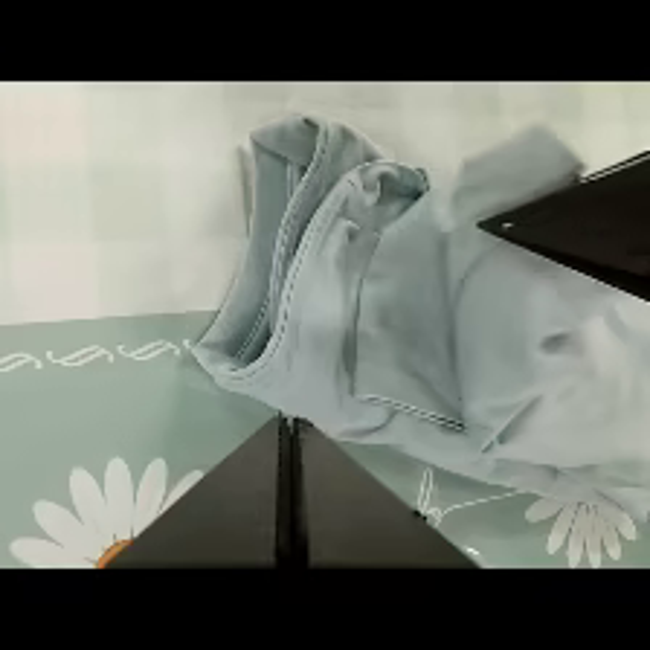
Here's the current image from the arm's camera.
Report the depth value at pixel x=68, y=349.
34.2 centimetres
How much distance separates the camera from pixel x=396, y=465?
41.2 centimetres
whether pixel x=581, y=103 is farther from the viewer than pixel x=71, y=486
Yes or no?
yes
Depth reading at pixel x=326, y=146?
37.3 centimetres
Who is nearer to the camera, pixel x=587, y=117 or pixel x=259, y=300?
pixel x=259, y=300
